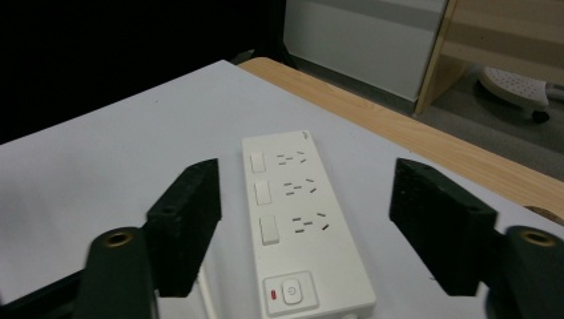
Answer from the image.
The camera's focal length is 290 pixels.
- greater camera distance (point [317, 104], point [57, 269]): point [317, 104]
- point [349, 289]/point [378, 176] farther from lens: point [378, 176]
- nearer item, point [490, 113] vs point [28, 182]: point [28, 182]
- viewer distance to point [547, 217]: 30.5 centimeters
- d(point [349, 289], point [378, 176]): 15.5 centimeters
